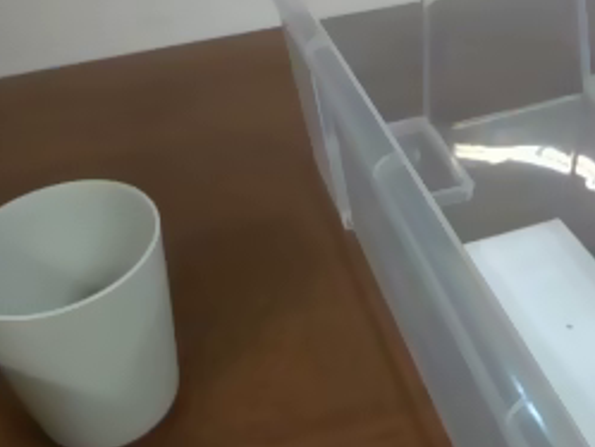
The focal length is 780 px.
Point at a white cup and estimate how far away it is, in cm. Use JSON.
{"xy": [58, 264], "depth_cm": 32.1}
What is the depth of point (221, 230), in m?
0.412
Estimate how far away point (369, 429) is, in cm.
29.3
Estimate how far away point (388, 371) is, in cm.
31.5
